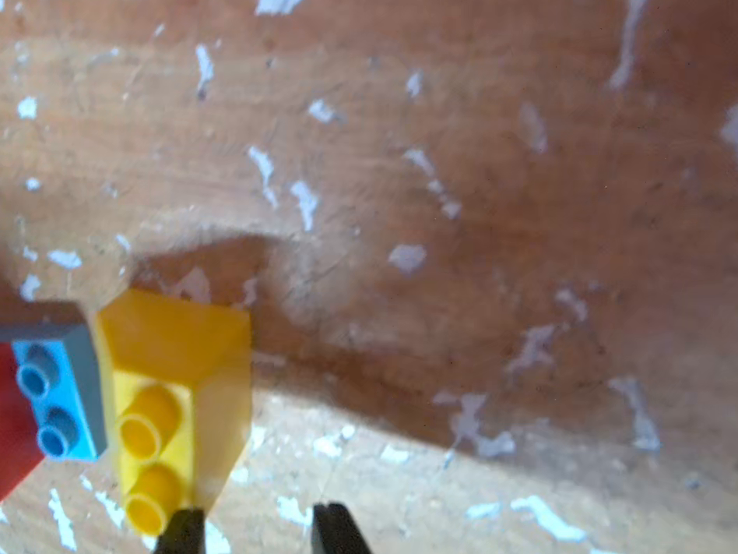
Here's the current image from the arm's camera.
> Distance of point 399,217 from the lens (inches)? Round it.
~4 inches
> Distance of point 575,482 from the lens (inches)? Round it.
~4 inches
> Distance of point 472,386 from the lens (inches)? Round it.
~4 inches
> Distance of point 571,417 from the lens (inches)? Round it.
~4 inches
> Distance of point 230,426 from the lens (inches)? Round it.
~4 inches
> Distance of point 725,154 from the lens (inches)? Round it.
~4 inches
